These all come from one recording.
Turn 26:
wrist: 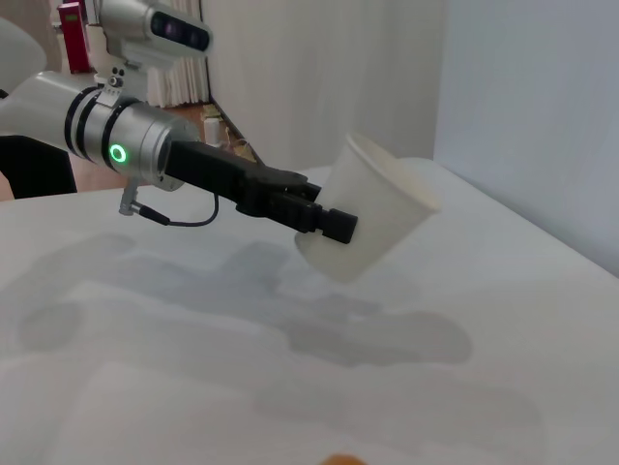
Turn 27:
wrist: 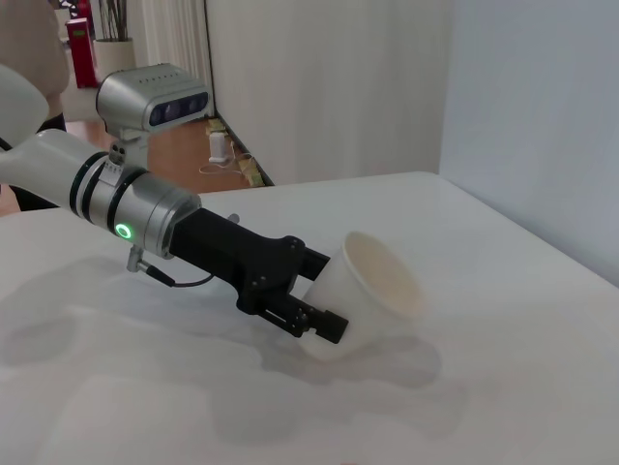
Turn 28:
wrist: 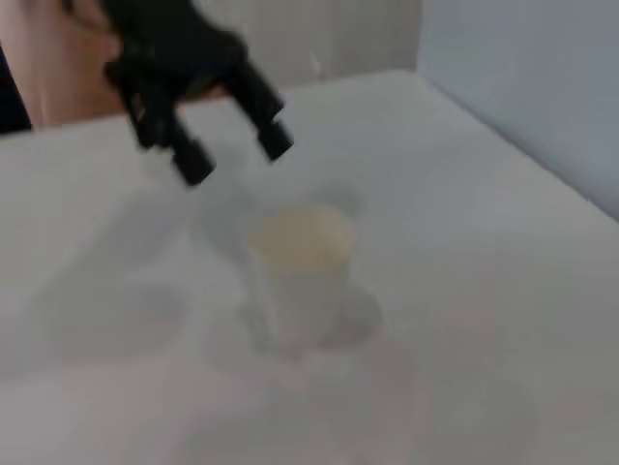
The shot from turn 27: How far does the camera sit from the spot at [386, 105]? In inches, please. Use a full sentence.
The spot at [386, 105] has a depth from the camera of 47.4 inches.

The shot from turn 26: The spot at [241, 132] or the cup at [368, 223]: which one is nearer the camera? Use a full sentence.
Comparing the spot at [241, 132] and the cup at [368, 223], the smaller distance from the camera belongs to the cup at [368, 223].

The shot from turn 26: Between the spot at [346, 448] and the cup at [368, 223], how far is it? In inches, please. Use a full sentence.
The segment joining the cup at [368, 223] and the spot at [346, 448] has a length of 5.4 inches.

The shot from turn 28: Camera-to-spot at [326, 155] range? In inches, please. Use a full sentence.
The camera is separated from the spot at [326, 155] by 23.2 inches.

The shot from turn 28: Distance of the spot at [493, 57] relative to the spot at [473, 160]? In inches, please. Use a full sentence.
Measured point to point, the spot at [473, 160] and the spot at [493, 57] are 4.8 inches apart.

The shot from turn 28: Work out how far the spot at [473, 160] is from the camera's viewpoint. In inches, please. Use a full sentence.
The range from the camera to the spot at [473, 160] is 23.2 inches.

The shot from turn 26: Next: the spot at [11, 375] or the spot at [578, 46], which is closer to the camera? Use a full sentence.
Weighing the spot at [11, 375] against the spot at [578, 46] for camera distance, the nearer is the spot at [11, 375].

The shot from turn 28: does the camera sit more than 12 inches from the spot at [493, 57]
yes

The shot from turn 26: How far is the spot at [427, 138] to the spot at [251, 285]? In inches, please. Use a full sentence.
The segment joining the spot at [427, 138] and the spot at [251, 285] has a length of 25.6 inches.

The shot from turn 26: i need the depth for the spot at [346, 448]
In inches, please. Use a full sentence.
In camera coordinates, the spot at [346, 448] has a depth of 13.6 inches.

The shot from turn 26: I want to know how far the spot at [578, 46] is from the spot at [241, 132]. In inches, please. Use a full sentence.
The real-world distance between the spot at [578, 46] and the spot at [241, 132] is approximately 80.3 inches.

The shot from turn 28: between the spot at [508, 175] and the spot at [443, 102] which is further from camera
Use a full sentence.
As for the spot at [508, 175] and the spot at [443, 102], the farther away is the spot at [443, 102].

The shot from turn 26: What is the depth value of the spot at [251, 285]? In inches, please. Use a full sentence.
In camera coordinates, the spot at [251, 285] has a depth of 19.8 inches.

